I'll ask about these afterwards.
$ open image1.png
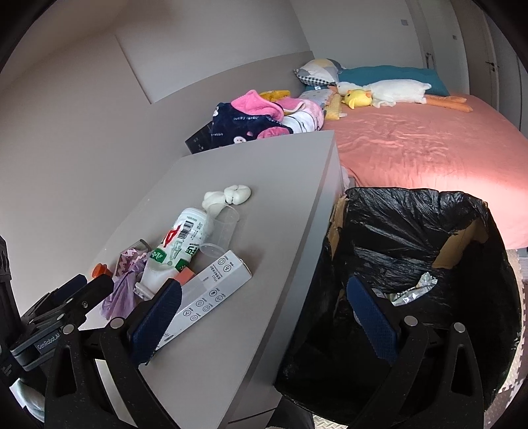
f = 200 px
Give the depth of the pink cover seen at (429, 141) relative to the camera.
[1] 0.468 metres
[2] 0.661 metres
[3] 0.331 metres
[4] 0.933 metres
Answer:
[2] 0.661 metres
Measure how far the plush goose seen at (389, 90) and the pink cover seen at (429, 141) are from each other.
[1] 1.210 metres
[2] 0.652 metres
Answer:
[2] 0.652 metres
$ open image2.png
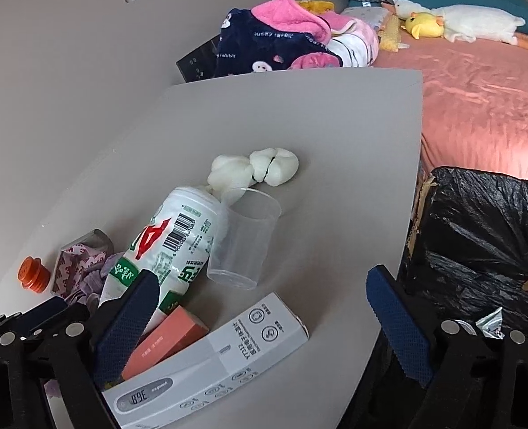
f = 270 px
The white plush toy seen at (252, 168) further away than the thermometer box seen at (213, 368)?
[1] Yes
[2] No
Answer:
[1] Yes
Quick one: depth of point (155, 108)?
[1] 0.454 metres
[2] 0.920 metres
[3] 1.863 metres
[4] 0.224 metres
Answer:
[1] 0.454 metres
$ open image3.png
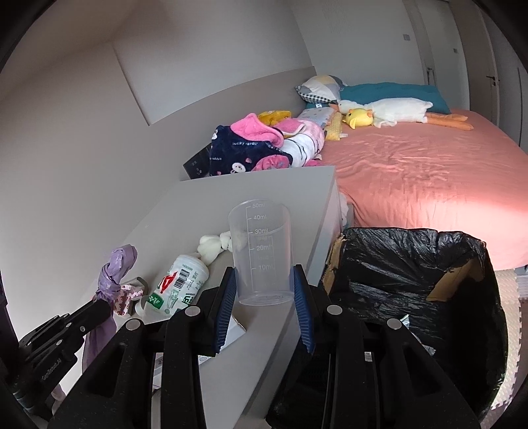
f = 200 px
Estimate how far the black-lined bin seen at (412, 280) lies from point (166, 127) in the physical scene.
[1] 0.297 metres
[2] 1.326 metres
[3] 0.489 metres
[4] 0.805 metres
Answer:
[4] 0.805 metres
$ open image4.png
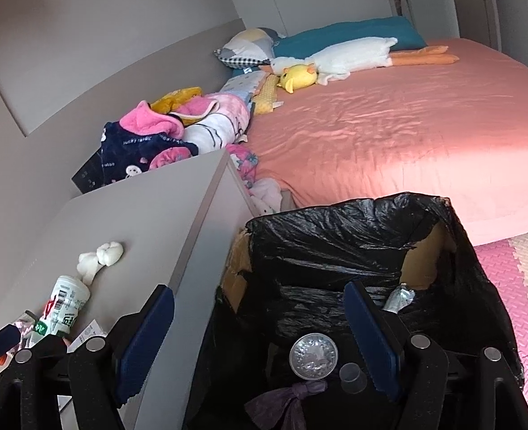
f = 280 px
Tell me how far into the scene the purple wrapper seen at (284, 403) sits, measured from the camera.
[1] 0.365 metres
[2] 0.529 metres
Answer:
[1] 0.365 metres
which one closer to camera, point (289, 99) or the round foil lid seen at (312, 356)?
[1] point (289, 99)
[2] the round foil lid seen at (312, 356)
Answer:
[2] the round foil lid seen at (312, 356)
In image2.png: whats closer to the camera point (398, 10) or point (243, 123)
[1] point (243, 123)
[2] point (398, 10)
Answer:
[1] point (243, 123)
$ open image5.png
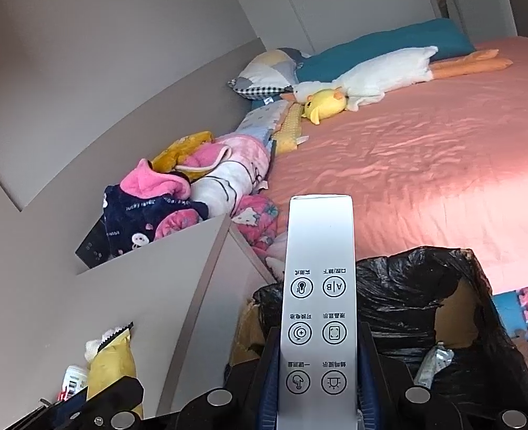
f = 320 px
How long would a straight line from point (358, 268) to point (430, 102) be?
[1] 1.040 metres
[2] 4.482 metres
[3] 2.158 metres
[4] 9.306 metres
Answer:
[1] 1.040 metres
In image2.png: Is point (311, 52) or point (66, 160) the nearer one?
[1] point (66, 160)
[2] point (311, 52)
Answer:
[1] point (66, 160)
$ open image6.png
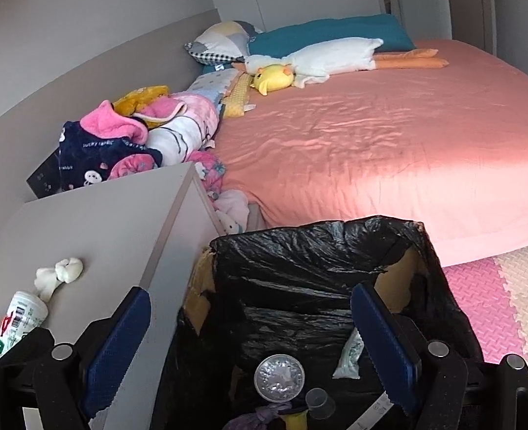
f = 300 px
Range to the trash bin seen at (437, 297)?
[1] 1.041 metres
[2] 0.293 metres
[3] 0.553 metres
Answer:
[2] 0.293 metres
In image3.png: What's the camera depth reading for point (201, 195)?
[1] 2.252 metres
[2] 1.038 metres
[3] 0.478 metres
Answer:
[3] 0.478 metres
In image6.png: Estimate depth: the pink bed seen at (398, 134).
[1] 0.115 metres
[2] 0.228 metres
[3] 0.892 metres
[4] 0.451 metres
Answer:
[3] 0.892 metres
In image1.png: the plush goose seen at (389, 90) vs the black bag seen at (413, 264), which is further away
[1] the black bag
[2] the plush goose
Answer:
[2] the plush goose
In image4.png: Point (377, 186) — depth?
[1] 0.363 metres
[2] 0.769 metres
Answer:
[2] 0.769 metres
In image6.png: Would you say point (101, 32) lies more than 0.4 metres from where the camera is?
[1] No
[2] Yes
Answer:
[2] Yes
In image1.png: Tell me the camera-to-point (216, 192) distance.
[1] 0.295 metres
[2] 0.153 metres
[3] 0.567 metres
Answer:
[1] 0.295 metres
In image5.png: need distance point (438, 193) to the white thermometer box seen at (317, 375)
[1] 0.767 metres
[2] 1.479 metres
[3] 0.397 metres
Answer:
[1] 0.767 metres
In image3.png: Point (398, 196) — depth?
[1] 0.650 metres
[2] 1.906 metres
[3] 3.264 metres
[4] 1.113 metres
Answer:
[1] 0.650 metres
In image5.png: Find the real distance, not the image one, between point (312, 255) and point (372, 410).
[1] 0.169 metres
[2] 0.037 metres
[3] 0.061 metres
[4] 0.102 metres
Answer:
[3] 0.061 metres
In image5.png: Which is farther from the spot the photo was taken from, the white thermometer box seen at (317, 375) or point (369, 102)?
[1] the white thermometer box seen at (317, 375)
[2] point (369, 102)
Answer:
[2] point (369, 102)
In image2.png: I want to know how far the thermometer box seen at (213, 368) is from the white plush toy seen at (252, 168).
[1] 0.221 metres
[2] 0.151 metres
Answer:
[2] 0.151 metres
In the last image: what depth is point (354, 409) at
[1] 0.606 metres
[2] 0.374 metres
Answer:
[2] 0.374 metres
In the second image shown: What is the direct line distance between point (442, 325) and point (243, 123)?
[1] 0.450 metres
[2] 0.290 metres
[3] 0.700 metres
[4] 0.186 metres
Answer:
[2] 0.290 metres
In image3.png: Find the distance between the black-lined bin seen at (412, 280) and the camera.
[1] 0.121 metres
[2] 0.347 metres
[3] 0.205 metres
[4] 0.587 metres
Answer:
[2] 0.347 metres
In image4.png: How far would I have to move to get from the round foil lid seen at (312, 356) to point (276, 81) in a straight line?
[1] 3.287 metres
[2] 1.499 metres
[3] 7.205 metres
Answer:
[2] 1.499 metres
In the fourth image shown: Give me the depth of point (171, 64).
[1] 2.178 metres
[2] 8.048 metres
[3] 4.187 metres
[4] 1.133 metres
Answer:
[4] 1.133 metres
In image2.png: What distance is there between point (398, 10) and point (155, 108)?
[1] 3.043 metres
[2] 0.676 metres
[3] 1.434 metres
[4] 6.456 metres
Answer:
[3] 1.434 metres
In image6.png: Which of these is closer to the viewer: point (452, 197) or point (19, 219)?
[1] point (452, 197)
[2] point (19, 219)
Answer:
[2] point (19, 219)
